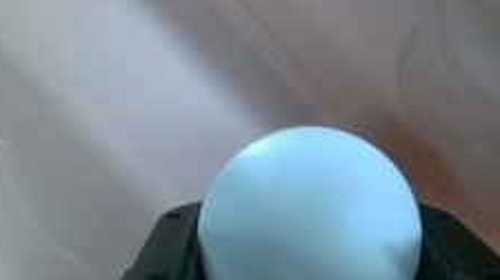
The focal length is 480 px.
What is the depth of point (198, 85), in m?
0.166
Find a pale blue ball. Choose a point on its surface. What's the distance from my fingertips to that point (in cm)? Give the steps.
Where the fingertips would meet: at (297, 238), depth: about 11.2 cm
Pale blue ball: at (305, 236), depth: about 8.1 cm
Ahead = object depth - fingertip depth = 8.1 - 11.2 = -3.1 cm
Right of the fingertips: about -0.1 cm
Down from the fingertips: about -0.2 cm
Straight-line distance = sqrt(ahead^2 + right^2 + down^2) = sqrt((-3.1)^2 + (-0.1)^2 + (-0.2)^2) = 3.1 cm
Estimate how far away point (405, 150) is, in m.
0.165
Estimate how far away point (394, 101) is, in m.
0.162
